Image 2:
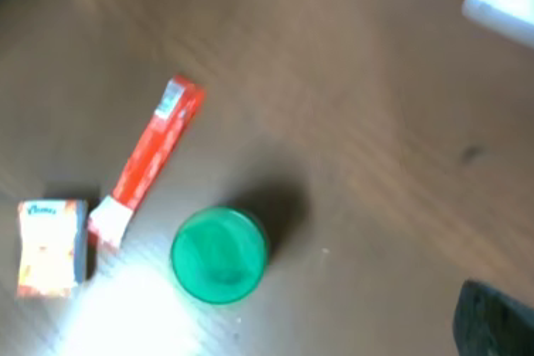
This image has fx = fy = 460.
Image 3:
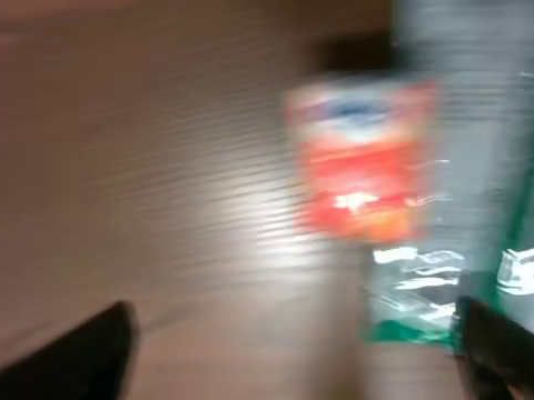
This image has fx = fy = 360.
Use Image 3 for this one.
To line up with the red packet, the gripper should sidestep right.
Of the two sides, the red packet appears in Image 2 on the left.
